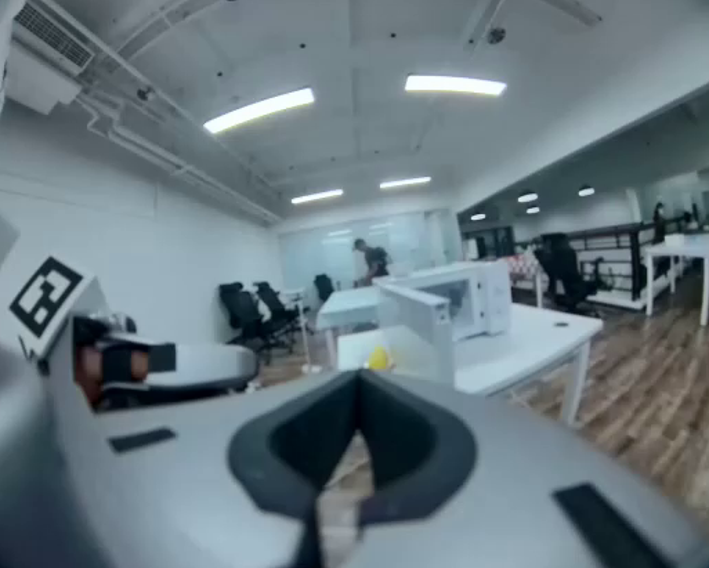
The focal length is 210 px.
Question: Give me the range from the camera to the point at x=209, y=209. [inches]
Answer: 126.4 inches or so.

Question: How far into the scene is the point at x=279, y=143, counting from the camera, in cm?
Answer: That's 352.7 centimetres.

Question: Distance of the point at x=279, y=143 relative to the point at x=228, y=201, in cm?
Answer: Just about 156.0 centimetres.

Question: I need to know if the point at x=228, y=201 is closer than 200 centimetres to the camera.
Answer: no

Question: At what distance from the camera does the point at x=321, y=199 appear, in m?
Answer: Close to 5.556 metres.

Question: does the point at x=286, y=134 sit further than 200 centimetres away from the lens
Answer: yes

